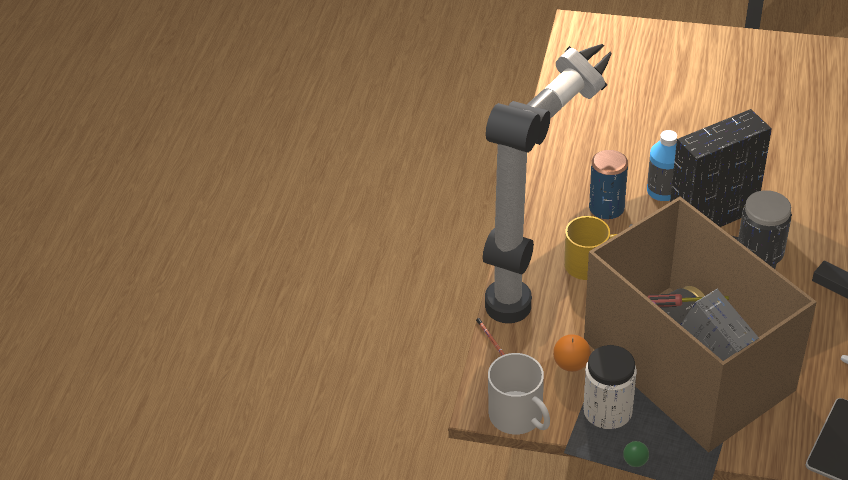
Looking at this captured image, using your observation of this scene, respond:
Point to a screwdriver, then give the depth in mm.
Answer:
[672, 299], 2363 mm

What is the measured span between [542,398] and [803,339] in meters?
0.422

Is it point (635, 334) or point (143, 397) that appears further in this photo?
point (143, 397)

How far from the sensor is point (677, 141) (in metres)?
2.503

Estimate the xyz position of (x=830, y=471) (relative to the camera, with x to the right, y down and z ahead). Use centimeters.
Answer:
(63.5, 36.2, 224.3)

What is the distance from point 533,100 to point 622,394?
57.7cm

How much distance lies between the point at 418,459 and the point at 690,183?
1.130 m

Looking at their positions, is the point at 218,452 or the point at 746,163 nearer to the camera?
the point at 746,163

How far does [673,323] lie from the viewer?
7.187 ft

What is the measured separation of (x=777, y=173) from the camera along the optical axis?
272.5 centimetres

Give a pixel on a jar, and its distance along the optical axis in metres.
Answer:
(609, 387), 2.248 metres

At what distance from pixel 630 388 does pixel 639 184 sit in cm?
57.5

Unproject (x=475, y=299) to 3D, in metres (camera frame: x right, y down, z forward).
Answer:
(0.132, 0.152, 3.676)

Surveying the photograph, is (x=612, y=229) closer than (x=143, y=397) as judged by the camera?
Yes

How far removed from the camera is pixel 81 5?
4631mm

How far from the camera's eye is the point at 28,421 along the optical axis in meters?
3.466

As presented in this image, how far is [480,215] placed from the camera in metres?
3.887

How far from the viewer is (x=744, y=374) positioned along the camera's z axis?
7.209ft

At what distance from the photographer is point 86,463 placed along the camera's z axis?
11.062 feet
